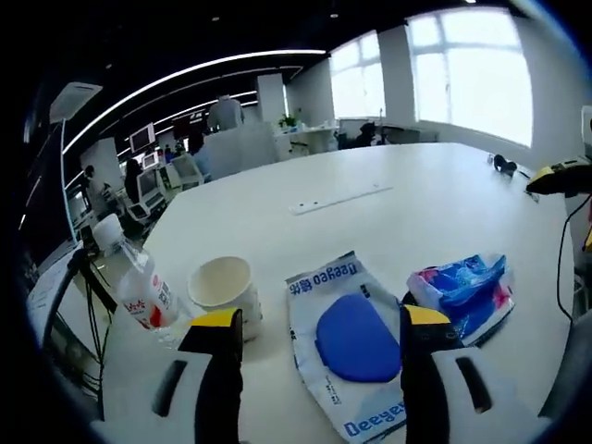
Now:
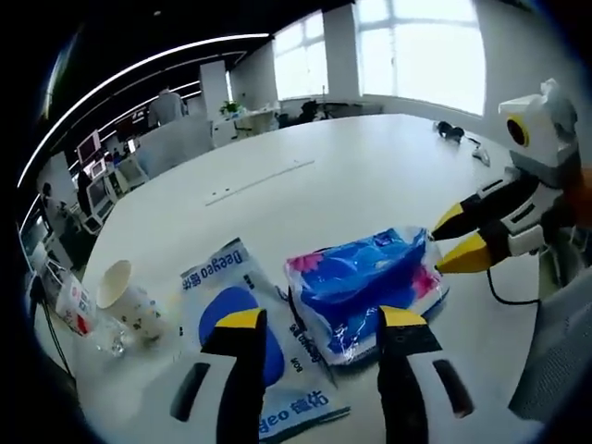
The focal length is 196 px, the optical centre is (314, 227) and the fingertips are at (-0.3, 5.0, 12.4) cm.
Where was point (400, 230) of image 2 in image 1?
[484, 257]
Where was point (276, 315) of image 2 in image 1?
[393, 321]
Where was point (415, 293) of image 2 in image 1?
[494, 306]
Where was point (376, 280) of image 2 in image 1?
[476, 292]
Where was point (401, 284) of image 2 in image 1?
[486, 298]
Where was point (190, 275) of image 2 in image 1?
[298, 280]
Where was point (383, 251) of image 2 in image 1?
[473, 272]
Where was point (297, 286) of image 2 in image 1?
[432, 293]
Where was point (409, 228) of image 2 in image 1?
[491, 255]
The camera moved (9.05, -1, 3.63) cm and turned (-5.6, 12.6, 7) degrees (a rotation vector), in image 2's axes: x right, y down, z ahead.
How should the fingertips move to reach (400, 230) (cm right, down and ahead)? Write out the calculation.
Same point in image 1: (484, 257)
Lens distortion: too large to triangulate
Depth by eye ≈ 20.6 cm
Right of the camera ≈ 9.8 cm
Down from the camera ≈ 0.4 cm
Offset = (right, down, depth) - fingertips = (9.8, 0.4, 20.6) - (-0.3, 5.0, 12.4) = (10.1, -4.6, 8.2) cm
Would the fingertips close on that exact spot? no
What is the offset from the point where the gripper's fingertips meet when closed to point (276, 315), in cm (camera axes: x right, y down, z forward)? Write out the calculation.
Same point in image 1: (393, 321)
Lens distortion: too large to triangulate
Depth by eye ≈ 17.5 cm
Right of the camera ≈ -3.7 cm
Down from the camera ≈ 8.6 cm
Offset = (right, down, depth) - fingertips = (-3.7, 8.6, 17.5) - (-0.3, 5.0, 12.4) = (-3.4, 3.6, 5.1) cm
Would the fingertips close on that exact spot? no
